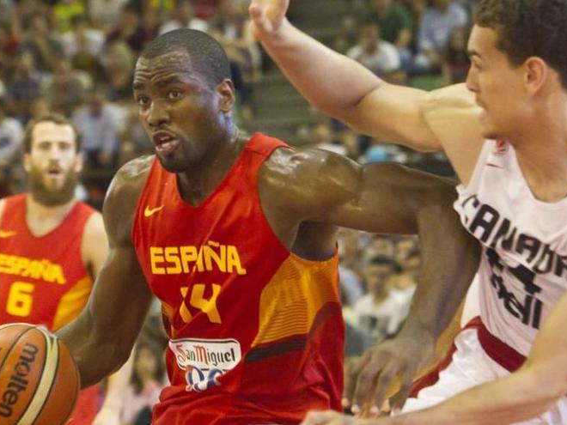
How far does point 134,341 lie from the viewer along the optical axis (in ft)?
15.6

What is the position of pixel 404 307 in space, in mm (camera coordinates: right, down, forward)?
(929, 734, 9543)

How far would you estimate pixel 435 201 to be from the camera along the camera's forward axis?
13.1 ft

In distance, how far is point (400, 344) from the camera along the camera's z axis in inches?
142

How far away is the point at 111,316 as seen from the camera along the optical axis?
4.65m

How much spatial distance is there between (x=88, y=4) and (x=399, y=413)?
44.3 ft

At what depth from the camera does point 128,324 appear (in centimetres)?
470

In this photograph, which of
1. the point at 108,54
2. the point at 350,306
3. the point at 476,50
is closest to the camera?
the point at 476,50

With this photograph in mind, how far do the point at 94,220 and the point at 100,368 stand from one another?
2018 millimetres

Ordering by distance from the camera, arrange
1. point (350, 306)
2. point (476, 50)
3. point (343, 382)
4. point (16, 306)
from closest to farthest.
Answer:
1. point (476, 50)
2. point (343, 382)
3. point (16, 306)
4. point (350, 306)

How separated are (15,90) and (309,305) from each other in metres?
11.2

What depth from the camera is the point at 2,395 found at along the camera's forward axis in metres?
4.15

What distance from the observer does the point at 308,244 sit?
426cm

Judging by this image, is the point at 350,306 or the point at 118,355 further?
the point at 350,306

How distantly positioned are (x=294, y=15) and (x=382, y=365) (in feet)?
41.4

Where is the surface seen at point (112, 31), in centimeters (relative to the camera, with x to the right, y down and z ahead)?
(-215, -228, 1555)

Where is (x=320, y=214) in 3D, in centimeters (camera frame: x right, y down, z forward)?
(12, 1, 411)

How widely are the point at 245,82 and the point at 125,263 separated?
9.85 metres

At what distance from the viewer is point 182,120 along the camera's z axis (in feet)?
13.5

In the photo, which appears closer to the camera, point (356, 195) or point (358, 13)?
point (356, 195)

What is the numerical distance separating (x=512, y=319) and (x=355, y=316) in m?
5.80

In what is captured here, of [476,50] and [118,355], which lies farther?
[118,355]

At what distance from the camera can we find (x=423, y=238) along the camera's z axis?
394 centimetres
